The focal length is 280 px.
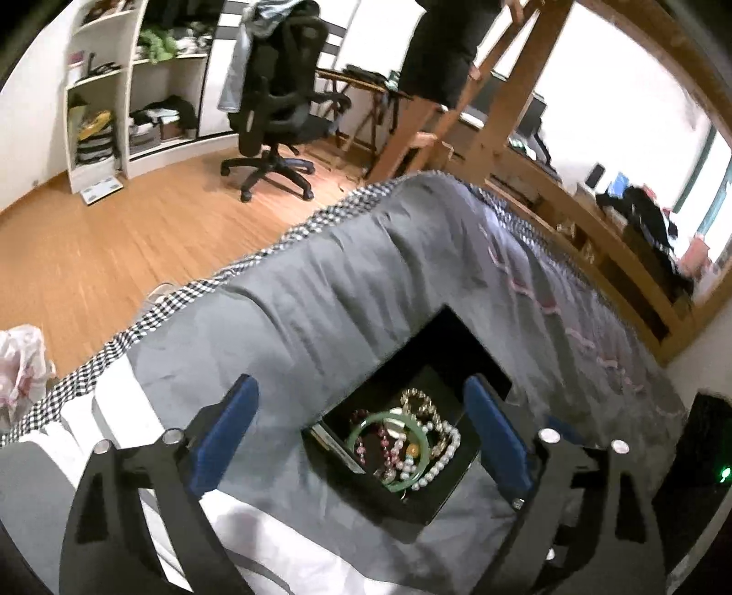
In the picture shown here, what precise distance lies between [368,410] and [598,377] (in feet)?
1.484

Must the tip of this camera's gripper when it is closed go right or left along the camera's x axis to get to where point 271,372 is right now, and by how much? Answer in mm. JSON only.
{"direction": "left", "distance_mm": 72}

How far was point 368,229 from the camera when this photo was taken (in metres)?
0.300

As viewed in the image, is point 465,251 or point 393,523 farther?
point 465,251

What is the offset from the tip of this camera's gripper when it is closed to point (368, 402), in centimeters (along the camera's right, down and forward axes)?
(0.5, 5.6, 12.2)

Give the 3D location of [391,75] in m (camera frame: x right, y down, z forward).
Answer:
(0.206, -1.706, 1.582)

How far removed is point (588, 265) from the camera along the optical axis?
2.386ft

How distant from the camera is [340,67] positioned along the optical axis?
183.4cm

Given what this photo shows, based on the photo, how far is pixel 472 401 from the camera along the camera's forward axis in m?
0.104

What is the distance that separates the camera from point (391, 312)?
296mm

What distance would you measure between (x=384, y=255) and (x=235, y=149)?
1.984 metres

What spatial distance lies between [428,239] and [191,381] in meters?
0.277

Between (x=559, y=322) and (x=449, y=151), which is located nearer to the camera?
(x=559, y=322)

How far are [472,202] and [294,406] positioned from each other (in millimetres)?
470

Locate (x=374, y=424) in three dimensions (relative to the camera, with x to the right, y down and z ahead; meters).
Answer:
(0.010, 0.111, 0.247)

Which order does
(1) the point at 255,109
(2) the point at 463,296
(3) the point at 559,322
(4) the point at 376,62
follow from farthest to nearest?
(4) the point at 376,62 > (1) the point at 255,109 > (3) the point at 559,322 > (2) the point at 463,296

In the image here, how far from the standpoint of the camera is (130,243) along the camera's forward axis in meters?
0.892

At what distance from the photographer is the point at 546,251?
0.702 metres

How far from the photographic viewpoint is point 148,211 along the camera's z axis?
104.1 cm

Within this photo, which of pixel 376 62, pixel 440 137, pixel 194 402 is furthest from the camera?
pixel 376 62

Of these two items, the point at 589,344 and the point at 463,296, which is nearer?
the point at 463,296

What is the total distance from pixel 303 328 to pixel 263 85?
1.254m

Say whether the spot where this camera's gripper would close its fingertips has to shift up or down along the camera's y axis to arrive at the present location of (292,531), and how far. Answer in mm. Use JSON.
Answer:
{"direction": "down", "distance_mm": 108}

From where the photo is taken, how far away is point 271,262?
0.253m

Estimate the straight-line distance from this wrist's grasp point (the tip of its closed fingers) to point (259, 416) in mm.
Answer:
106

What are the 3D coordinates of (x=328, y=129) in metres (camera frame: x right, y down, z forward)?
(-0.190, -0.942, 1.301)

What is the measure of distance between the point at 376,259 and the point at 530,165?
2.497 ft
